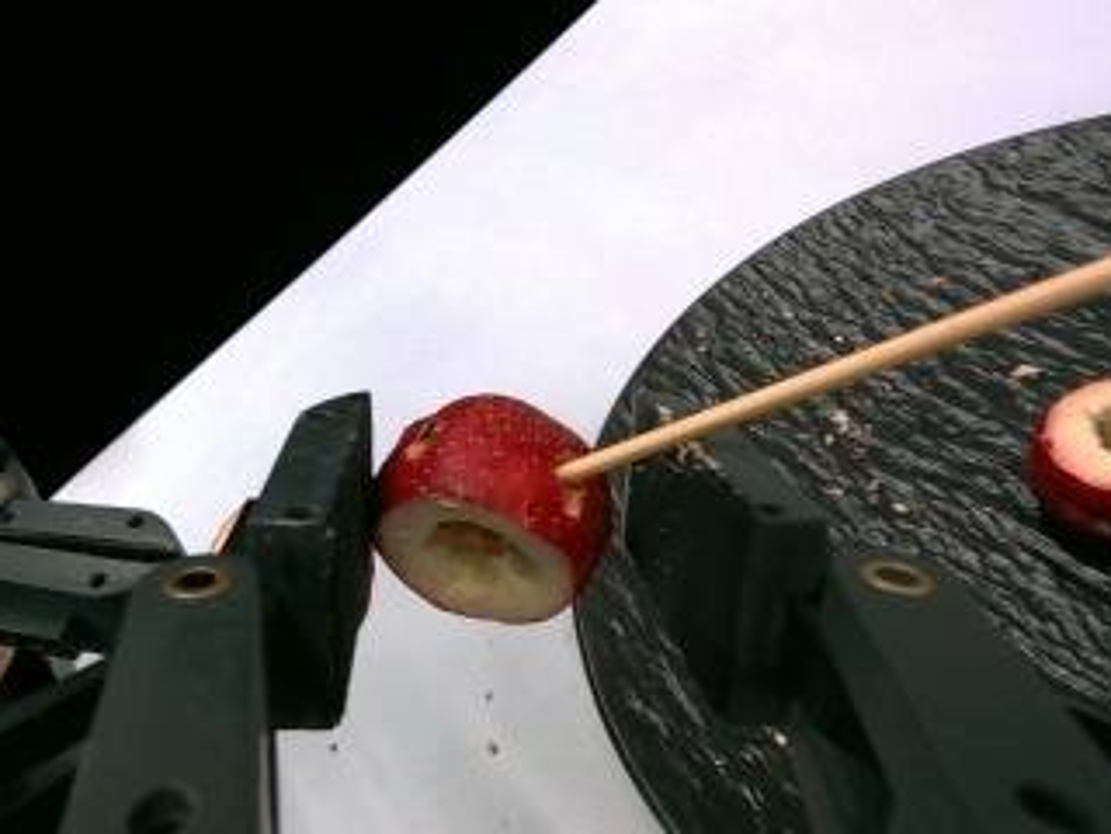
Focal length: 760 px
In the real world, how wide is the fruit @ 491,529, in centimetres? 2.8 centimetres
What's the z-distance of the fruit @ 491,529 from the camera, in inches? 3.5 inches
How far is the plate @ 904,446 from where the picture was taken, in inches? 6.9 inches
